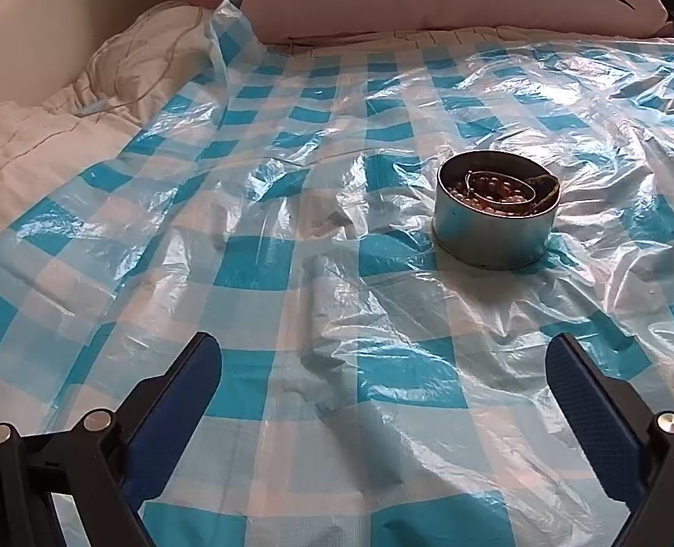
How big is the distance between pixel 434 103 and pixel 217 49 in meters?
0.39

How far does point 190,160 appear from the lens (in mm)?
443

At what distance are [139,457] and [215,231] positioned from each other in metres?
0.28

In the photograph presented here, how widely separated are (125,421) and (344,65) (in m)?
0.80

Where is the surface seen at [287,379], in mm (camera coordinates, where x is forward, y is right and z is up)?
(225, -28, -60)

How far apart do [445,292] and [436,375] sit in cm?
6.4

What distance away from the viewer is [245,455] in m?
0.19

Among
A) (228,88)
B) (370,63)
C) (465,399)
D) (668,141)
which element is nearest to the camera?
(465,399)

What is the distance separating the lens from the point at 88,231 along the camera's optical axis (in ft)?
0.97

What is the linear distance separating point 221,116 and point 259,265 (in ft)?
1.15

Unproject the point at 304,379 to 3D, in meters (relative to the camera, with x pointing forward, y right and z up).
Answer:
(0.222, -0.019, -0.059)

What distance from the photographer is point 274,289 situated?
0.29m

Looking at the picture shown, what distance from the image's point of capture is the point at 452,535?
0.13 metres

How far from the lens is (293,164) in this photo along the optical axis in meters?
0.41

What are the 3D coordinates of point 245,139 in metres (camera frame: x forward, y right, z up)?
(0.496, -0.122, 0.170)

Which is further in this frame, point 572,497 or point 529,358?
point 529,358

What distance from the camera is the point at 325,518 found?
0.497ft

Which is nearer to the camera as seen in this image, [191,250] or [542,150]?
[191,250]

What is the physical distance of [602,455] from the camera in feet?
0.23

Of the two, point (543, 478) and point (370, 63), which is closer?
point (543, 478)

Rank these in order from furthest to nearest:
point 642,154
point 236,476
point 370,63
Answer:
point 370,63 > point 642,154 > point 236,476

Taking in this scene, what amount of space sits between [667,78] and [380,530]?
31.15 inches

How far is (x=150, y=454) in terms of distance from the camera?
0.07 metres
